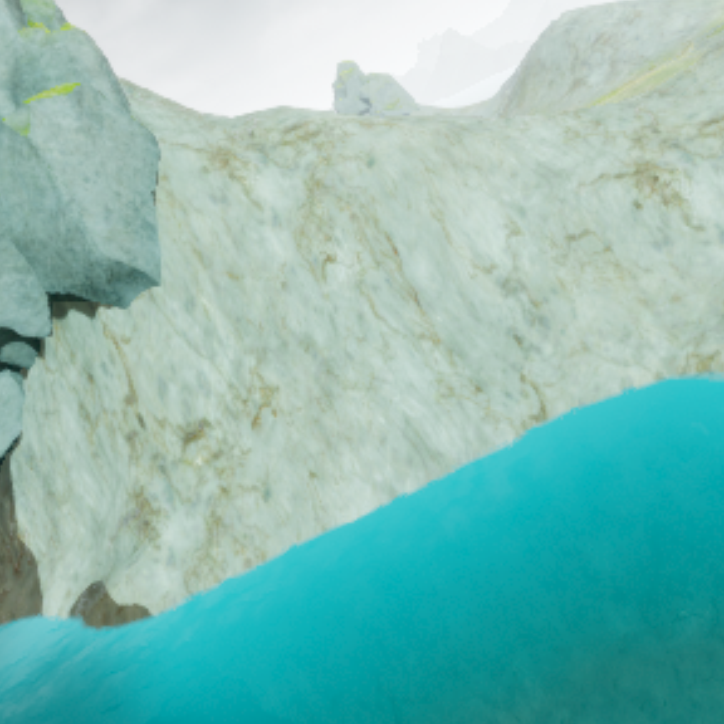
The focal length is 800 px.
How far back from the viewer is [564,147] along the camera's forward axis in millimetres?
24015

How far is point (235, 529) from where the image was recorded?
2229cm

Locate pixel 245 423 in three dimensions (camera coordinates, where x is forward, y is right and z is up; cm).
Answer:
(2309, -348, -174)

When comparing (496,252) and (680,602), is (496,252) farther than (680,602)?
Yes

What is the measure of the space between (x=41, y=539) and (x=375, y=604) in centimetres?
1231

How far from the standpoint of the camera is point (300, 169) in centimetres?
2424

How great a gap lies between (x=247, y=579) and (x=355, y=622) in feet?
10.1

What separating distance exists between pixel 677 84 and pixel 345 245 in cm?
1144

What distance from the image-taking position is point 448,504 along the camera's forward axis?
2144 centimetres

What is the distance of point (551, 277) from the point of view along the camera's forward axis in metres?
23.0

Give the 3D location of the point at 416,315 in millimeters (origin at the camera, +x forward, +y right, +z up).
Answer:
(22810, 1414, 1354)

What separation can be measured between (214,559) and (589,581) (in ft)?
32.1

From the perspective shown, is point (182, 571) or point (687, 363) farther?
point (182, 571)

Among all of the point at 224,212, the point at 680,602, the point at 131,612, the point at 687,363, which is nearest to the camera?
the point at 680,602

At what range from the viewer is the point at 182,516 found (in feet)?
75.5

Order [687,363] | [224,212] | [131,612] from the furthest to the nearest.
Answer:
1. [224,212]
2. [131,612]
3. [687,363]

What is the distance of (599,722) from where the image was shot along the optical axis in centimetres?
1869

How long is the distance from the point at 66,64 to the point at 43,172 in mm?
3865

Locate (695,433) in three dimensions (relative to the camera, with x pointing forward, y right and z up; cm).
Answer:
(2040, 801, -170)

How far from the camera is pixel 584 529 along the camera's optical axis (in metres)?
21.0

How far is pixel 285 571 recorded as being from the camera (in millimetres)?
21590

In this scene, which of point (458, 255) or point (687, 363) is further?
point (458, 255)

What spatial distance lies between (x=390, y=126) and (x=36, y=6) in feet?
38.5
